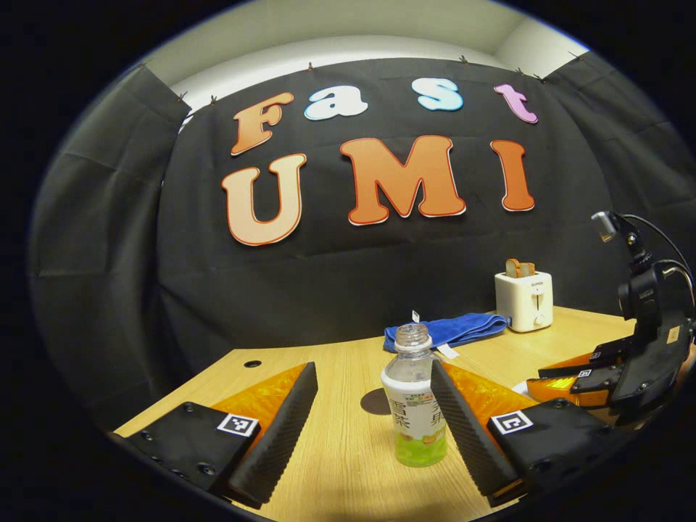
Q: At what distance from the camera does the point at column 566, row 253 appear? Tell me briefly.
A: About 542 mm from the camera.
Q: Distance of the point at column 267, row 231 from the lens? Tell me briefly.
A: Depth: 682 mm.
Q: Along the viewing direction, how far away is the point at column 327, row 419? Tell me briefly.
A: 296 mm.
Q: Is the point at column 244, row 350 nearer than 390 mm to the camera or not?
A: nope
